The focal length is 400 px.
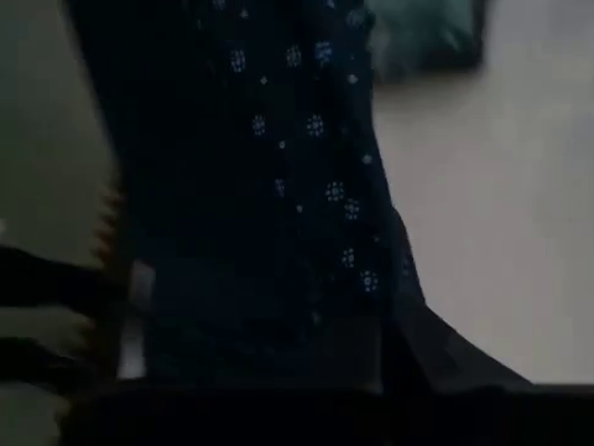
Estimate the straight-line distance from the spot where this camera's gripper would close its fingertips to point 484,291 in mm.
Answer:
375

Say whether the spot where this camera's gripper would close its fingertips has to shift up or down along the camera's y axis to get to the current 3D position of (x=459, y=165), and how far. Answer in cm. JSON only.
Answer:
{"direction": "up", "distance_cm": 9.1}

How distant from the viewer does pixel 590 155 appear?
0.464 m

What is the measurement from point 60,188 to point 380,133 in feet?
4.494

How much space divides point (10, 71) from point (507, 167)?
2020mm

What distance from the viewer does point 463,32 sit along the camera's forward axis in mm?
455

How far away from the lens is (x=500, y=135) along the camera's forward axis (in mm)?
491

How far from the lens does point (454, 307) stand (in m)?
0.426

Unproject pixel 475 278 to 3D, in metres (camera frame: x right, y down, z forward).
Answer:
(0.202, 0.062, 0.434)

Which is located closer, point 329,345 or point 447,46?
point 329,345

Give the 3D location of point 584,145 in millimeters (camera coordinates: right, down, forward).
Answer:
(363, -98, 469)

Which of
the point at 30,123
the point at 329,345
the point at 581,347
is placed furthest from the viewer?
the point at 30,123

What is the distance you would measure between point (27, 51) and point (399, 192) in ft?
6.387

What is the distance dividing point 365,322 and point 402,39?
472 mm

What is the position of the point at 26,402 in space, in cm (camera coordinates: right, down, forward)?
(-74.9, 49.9, 118.1)

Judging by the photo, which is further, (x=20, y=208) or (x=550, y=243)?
(x=20, y=208)

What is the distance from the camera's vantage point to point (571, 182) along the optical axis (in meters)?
0.455

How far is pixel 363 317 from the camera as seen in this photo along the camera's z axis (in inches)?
3.13

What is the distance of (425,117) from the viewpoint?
51.6cm

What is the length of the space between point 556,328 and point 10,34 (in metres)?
2.294

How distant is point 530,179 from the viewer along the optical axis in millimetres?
465

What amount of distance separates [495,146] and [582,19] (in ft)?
0.843

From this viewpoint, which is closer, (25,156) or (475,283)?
(475,283)

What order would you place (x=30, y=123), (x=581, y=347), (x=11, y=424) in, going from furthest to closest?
(x=30, y=123) > (x=11, y=424) > (x=581, y=347)

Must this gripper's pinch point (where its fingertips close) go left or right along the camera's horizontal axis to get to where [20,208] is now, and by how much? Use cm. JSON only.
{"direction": "left", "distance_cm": 99.0}

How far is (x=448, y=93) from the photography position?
0.524 m

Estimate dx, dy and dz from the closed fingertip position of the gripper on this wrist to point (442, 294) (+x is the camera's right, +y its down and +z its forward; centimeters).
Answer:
(14.2, 6.1, 32.6)
